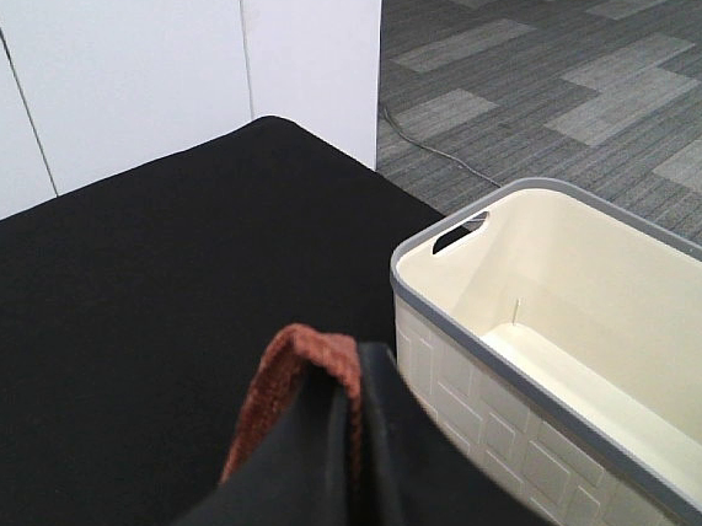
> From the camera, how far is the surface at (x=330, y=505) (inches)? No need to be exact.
About 3 in
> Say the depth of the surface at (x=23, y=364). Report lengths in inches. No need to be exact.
About 28 in
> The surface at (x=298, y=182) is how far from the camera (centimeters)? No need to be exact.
About 102 cm
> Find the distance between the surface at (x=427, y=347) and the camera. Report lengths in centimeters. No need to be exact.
About 55 cm
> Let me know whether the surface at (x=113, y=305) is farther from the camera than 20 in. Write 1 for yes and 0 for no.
1
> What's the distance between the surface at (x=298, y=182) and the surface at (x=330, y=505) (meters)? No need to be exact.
About 0.96 m
